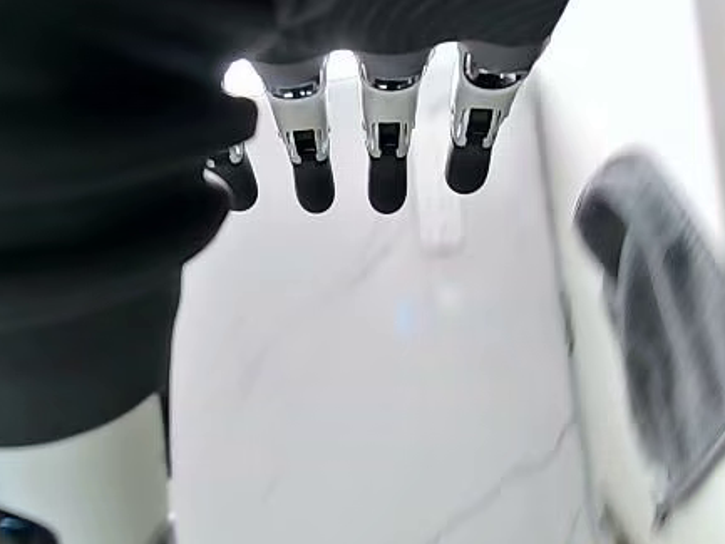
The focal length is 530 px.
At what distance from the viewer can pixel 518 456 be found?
856 mm

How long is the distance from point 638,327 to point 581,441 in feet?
1.64

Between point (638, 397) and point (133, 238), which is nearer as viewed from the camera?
point (133, 238)

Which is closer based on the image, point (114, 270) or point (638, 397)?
point (114, 270)

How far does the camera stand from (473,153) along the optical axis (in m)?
0.17

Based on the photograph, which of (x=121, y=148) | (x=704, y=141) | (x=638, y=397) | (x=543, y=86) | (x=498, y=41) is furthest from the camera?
(x=543, y=86)

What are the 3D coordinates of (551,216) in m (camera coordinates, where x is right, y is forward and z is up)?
(0.291, 0.809, 0.085)

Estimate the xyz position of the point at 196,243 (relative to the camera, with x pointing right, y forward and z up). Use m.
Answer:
(-0.021, 0.067, 0.004)

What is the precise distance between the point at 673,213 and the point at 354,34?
1.094ft

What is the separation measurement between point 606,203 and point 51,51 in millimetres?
437

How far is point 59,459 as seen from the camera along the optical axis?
0.06 meters

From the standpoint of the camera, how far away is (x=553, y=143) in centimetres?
79.3

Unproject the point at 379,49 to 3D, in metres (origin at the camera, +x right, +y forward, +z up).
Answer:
(0.003, 0.096, 0.041)

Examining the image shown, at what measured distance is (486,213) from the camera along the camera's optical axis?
0.83 meters

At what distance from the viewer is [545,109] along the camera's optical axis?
2.593ft

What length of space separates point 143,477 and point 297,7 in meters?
0.07

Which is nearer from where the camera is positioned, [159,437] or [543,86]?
[159,437]

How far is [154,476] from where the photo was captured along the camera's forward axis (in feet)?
0.24

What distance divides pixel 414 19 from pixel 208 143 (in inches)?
1.76

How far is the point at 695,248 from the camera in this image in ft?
1.08

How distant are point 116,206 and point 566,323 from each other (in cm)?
84.3

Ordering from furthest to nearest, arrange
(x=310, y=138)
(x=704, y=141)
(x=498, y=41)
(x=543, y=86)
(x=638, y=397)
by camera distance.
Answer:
1. (x=543, y=86)
2. (x=638, y=397)
3. (x=704, y=141)
4. (x=310, y=138)
5. (x=498, y=41)

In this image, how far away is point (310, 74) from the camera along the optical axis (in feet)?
0.43
